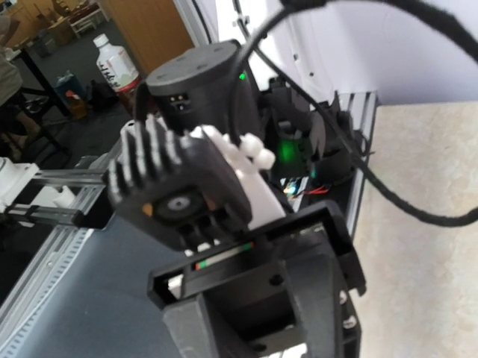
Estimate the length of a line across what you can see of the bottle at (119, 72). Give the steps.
True span ≈ 7.3 cm
Edges: (106, 81), (133, 64)
Span in the image = √((133 − 106)² + (81 − 64)²) = 32 px
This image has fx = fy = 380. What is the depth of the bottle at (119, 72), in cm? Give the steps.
Distance = focal length × true span / span in the image = 380 × 7.3 / 32 = 86.7 cm
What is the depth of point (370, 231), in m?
0.48
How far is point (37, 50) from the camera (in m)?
4.67
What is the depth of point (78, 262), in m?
0.64
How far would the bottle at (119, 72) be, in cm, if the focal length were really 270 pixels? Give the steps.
Distance = focal length × true span / span in the image = 270 × 7.3 / 32 = 61.6 cm
